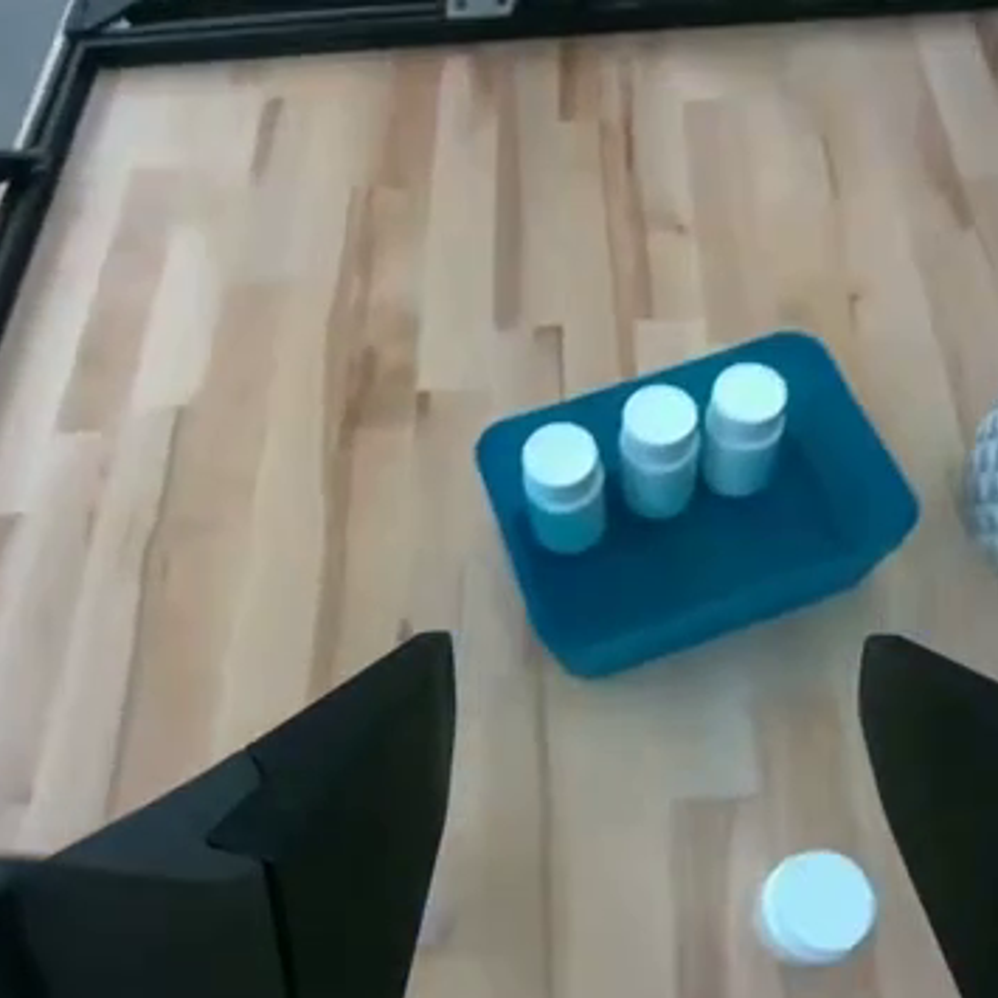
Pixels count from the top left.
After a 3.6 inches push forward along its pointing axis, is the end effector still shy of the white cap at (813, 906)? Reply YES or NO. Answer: YES.
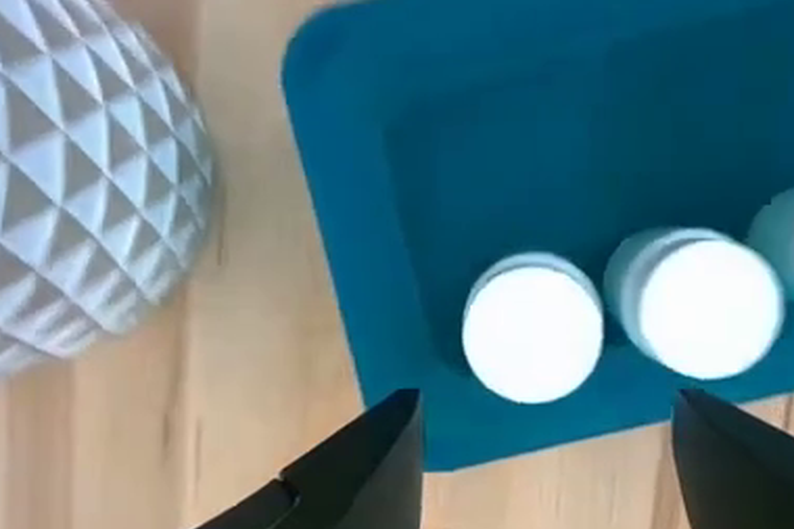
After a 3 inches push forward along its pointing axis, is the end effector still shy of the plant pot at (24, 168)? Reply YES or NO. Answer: NO.
